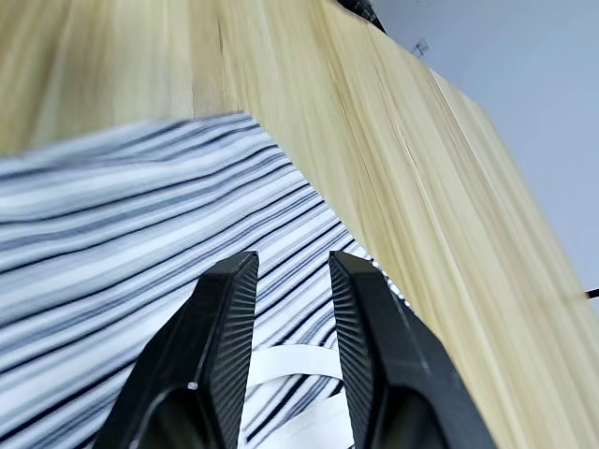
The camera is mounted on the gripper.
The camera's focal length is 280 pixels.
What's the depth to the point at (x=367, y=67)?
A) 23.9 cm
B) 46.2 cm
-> B
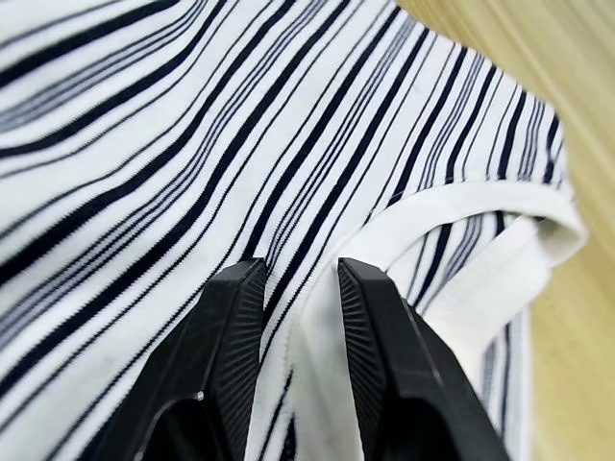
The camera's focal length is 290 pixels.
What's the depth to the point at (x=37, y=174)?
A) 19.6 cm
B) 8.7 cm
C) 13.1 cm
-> B
